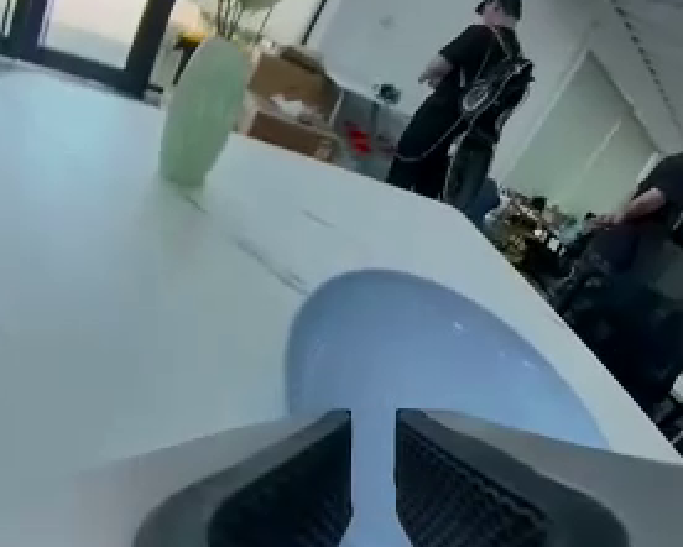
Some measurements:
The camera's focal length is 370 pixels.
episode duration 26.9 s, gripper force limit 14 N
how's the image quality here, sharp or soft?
It's soft and a bit blurry, with little fine detail.
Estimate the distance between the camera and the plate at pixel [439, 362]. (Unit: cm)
About 28 cm from the camera.
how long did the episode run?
The episode ran for 26.9 s.
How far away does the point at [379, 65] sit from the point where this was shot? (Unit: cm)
229 cm or so.
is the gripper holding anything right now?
nothing visible between the jaws
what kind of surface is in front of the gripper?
a white tabletop with grey veining
